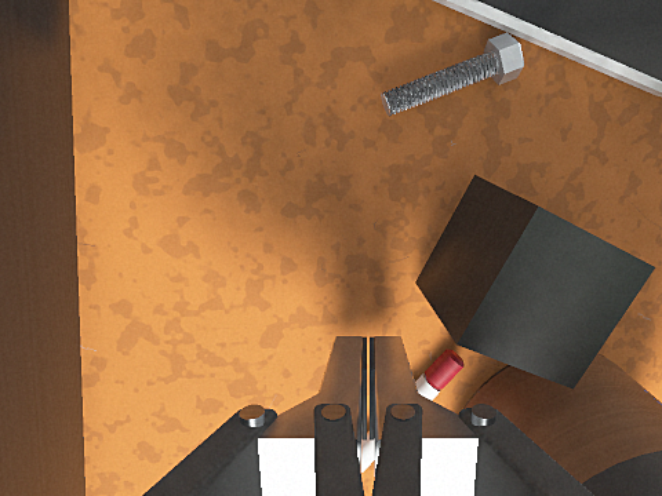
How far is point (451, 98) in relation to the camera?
119 millimetres

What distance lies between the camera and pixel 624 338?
149mm

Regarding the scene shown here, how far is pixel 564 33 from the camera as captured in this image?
10.8 centimetres

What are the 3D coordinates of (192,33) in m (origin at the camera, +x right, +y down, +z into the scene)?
(-0.030, -0.047, 0.109)

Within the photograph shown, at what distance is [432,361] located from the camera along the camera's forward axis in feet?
0.473

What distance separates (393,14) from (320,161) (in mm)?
38

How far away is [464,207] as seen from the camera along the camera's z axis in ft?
0.408

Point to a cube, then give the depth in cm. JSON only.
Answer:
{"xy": [527, 284], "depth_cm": 9.9}

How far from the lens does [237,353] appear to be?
13.6cm

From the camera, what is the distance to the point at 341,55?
113 millimetres

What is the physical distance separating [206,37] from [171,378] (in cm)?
8.8

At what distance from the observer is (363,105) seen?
117mm

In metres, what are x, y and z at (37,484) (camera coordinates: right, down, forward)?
(-0.064, 0.052, 0.112)

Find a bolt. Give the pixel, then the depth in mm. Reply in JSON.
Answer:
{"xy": [482, 66], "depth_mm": 110}
